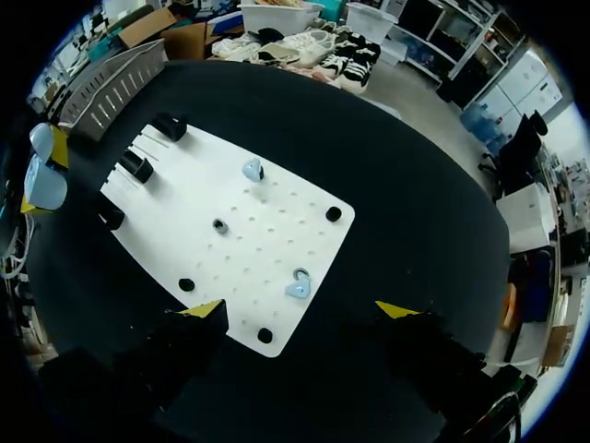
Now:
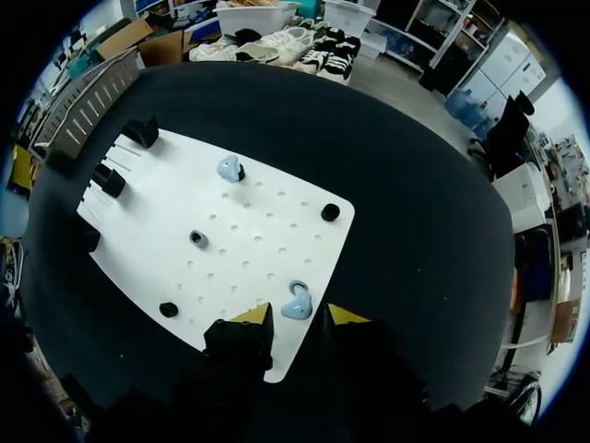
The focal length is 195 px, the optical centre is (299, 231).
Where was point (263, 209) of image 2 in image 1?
[277, 205]
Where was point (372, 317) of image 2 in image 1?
[362, 308]
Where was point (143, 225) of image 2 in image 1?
[168, 210]
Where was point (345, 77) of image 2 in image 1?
[362, 84]
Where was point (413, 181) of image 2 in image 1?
[412, 192]
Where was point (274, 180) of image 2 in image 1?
[288, 182]
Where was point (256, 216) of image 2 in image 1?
[271, 211]
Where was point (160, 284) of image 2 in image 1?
[181, 262]
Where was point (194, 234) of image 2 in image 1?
[216, 222]
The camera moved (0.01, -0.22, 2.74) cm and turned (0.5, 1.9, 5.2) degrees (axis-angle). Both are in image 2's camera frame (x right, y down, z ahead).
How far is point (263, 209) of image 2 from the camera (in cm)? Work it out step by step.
Same point in image 1: (277, 205)
Lens distortion: small
Corrected for the turn = (277, 205) rotated by (-0.5, -1.9, -5.2) degrees = (268, 209)
Disparity in x = 268 − 263 = 5 px, too small to triangulate
Depth by eye ≈ 14.7 cm
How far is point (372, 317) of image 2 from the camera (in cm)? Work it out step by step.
Same point in image 1: (362, 308)
Lens distortion: too large to triangulate
Depth by eye ≈ 14.4 cm
